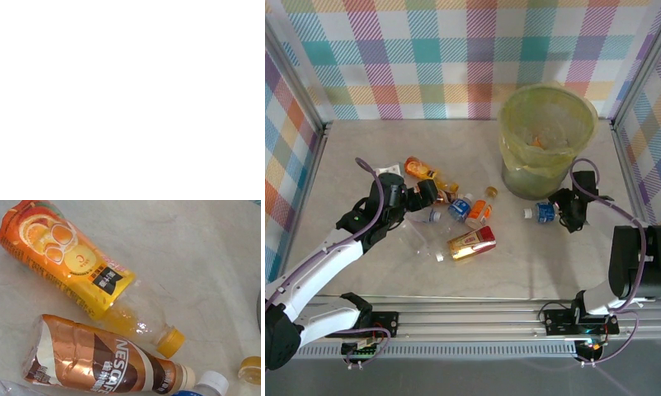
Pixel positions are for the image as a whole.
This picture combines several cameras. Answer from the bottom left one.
I'd like the distance from the camera to the orange juice bottle near column 64, row 259.
About 27.6 cm from the camera.
Q: distance between the brown coffee bottle near column 101, row 363 and the orange juice bottle near column 64, row 259?
Straight line: 10.3 cm.
In terms of distance from the camera, does the brown coffee bottle near column 101, row 363 exceed the spot at column 96, row 323?
Nope
Check if the spot at column 233, row 204 is closer to camera than the spot at column 200, row 272.
Nope
Could you check which is nearer to the camera, the spot at column 130, row 232 or the spot at column 47, row 247?
The spot at column 47, row 247.
